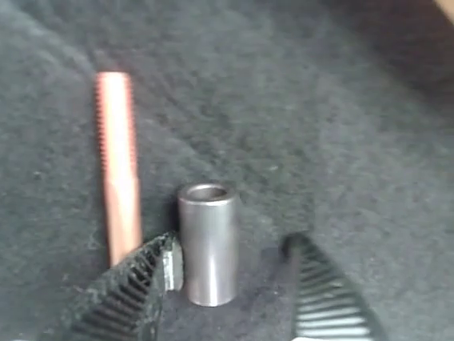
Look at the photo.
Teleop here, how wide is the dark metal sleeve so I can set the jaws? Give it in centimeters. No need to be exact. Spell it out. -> Two centimetres.
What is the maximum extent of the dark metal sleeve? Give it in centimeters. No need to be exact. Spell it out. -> Four centimetres.
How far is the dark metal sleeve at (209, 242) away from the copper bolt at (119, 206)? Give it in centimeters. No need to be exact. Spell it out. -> Three centimetres.
